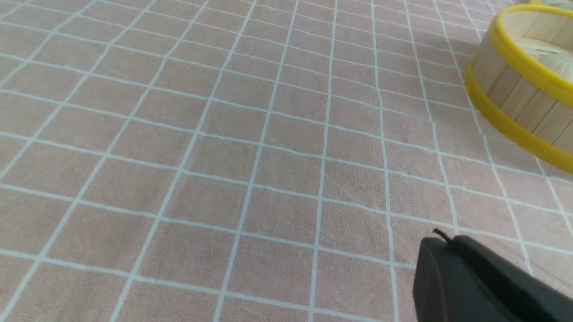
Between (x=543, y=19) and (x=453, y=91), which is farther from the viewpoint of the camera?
(x=543, y=19)

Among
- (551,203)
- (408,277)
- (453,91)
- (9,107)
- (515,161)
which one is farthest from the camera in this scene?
(453,91)

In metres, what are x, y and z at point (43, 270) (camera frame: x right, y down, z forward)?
(-0.123, 0.052, 0.204)

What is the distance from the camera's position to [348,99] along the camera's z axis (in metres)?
0.364

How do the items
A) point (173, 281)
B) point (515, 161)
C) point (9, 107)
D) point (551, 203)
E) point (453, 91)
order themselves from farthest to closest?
point (453, 91) > point (515, 161) > point (551, 203) > point (9, 107) > point (173, 281)

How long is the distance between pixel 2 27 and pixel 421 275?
1.275 ft

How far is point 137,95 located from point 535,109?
32.9 centimetres

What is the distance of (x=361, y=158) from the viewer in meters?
0.311

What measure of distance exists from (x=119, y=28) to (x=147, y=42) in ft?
0.107

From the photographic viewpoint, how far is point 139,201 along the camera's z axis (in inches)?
9.59

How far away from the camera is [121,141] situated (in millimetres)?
274

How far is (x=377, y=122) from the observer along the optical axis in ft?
1.141

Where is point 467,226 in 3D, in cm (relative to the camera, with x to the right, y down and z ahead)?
(12.4, 4.2, 28.2)

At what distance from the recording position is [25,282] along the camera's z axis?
19.8 cm

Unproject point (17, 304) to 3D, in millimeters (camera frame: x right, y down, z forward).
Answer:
(-128, 65, 190)

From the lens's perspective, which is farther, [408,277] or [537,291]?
[408,277]

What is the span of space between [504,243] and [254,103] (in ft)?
0.691

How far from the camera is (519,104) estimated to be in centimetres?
35.8

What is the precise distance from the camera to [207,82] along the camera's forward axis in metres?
0.340

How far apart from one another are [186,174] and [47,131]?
9.7cm

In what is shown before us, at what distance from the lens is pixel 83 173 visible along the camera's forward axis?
0.821ft

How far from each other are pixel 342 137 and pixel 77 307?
21.4 centimetres

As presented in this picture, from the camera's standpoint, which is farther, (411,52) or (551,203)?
(411,52)
